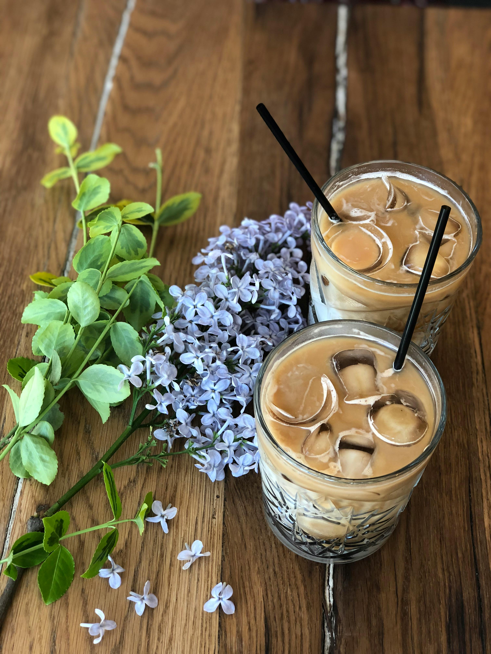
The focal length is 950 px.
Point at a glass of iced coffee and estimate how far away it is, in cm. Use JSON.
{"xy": [344, 436], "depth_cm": 41.1}
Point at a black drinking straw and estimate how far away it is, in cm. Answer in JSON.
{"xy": [422, 287], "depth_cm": 41.6}
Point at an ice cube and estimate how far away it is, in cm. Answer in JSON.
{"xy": [308, 405], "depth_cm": 42.1}
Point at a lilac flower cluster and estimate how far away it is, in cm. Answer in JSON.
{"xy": [226, 339], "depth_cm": 46.8}
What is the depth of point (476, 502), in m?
0.47
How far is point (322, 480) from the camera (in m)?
0.39
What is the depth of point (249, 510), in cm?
46.3
